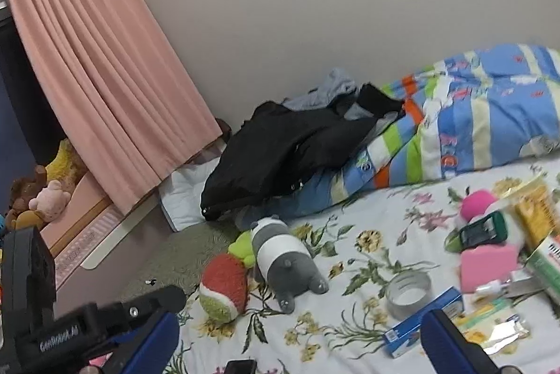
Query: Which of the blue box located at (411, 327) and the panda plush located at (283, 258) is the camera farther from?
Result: the panda plush
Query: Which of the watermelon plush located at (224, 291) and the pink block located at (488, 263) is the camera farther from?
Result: the watermelon plush
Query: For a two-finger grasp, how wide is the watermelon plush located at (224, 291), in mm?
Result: 121 millimeters
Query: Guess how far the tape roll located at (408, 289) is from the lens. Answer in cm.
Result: 49.9 centimeters
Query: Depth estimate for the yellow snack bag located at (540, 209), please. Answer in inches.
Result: 14.6 inches
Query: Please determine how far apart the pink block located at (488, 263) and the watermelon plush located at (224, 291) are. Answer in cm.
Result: 55.0 centimeters
